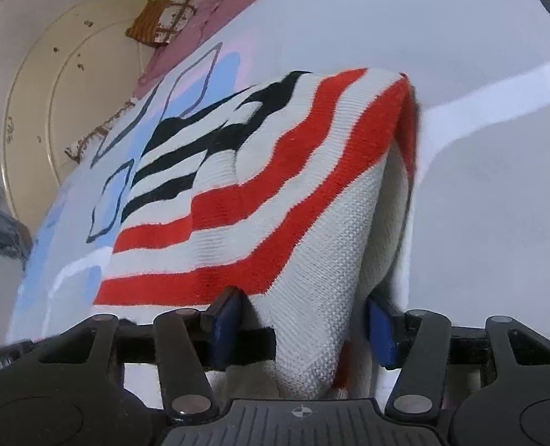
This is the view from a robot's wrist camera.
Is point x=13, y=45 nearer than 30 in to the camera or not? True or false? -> false
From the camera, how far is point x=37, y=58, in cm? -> 138 cm
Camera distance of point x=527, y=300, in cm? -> 10 cm
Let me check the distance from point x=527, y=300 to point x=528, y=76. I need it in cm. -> 10 cm
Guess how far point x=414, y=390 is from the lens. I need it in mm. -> 61 mm
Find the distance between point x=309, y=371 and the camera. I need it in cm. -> 11 cm
